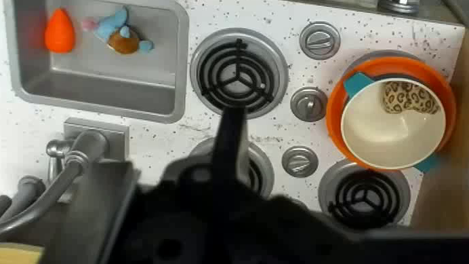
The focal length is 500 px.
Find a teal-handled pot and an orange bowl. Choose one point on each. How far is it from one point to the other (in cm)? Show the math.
Teal-handled pot: at (392, 147), depth ≈ 65.5 cm
Orange bowl: at (335, 119), depth ≈ 63.3 cm
Offset across the image ≈ 8.6 cm
Depth offset = 65.5 − 63.3 = 2.2 cm
Straight-line distance = √(offset across the image² + depth offset²) = √(8.6² + 2.2²) = 8.9 cm
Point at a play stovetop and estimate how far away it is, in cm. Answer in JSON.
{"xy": [282, 133], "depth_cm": 71.8}
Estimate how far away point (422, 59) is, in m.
0.65
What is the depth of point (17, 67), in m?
0.71
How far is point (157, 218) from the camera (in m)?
0.10
